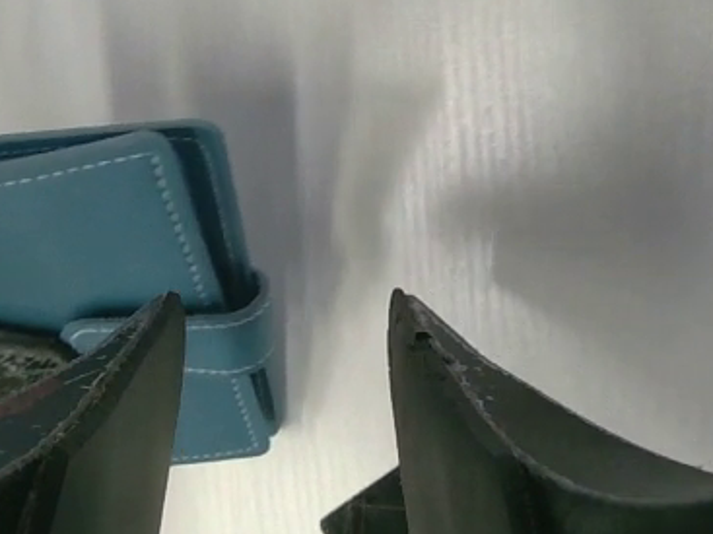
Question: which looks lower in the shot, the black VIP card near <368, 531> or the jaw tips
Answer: the black VIP card near <368, 531>

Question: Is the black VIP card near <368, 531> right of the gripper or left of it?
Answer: right

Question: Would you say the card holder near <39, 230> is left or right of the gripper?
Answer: left

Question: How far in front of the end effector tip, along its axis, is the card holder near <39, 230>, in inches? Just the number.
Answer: 0.5

